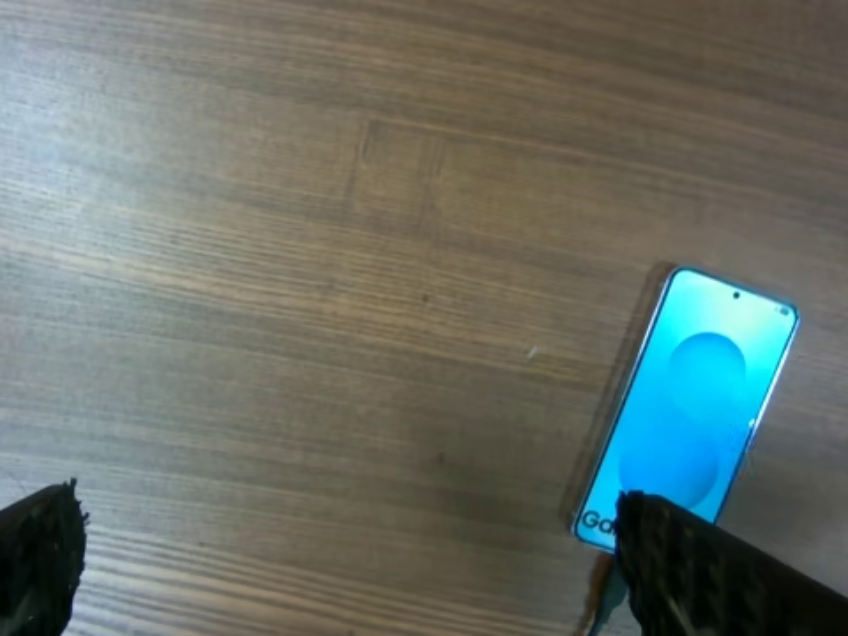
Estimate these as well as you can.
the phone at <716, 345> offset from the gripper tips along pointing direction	177 mm
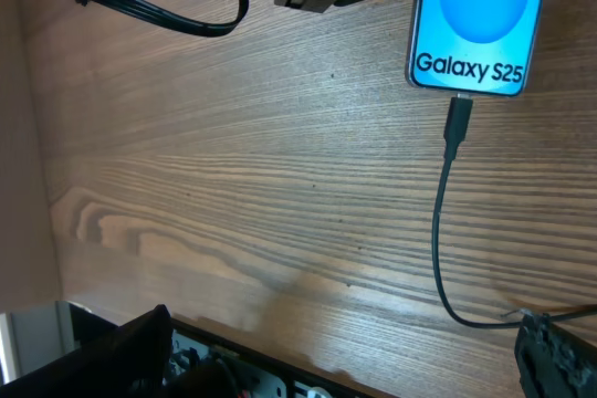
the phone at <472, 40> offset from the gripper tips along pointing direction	122 mm
